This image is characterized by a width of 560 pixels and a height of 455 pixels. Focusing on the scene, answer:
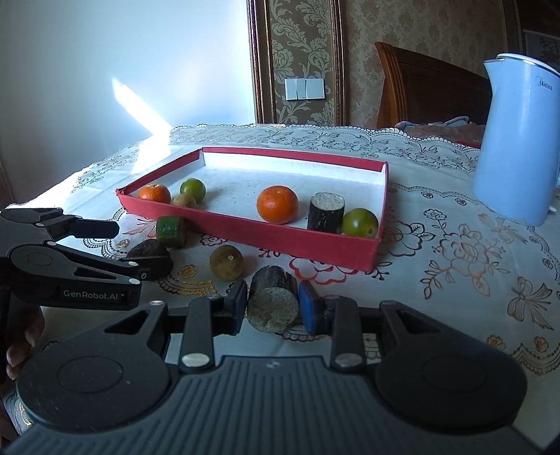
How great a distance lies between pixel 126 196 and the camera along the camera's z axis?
11.59 inches

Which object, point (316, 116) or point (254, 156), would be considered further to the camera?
point (316, 116)

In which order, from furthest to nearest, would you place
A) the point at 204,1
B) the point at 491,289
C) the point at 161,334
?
the point at 204,1, the point at 491,289, the point at 161,334

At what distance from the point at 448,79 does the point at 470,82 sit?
1.151 ft

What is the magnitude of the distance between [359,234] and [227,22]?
99.5 cm

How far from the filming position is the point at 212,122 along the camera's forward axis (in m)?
0.99

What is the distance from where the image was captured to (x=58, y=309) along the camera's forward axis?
170 millimetres

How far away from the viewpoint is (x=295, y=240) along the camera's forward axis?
21.6 centimetres

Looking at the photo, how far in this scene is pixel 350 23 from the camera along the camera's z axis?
913 millimetres

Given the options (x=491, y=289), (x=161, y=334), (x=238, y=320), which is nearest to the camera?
(x=161, y=334)

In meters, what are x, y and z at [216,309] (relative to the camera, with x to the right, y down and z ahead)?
(-0.022, 0.035, 0.098)

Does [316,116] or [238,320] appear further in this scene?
[316,116]

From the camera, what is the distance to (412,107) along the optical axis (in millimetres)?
1067

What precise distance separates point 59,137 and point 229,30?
819 millimetres

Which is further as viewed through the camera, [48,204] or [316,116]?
[316,116]

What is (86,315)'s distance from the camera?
0.559 feet

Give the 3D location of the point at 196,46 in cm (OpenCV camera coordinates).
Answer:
(-29.0, -67.3, 80.9)

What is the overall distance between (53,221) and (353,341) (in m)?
0.24

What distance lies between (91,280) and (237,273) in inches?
4.58

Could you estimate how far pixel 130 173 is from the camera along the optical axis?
1.552 ft

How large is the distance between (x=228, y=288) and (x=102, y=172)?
51.7cm

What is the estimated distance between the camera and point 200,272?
0.22 meters

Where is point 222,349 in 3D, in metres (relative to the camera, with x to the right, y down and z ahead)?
(-0.033, 0.084, 0.155)
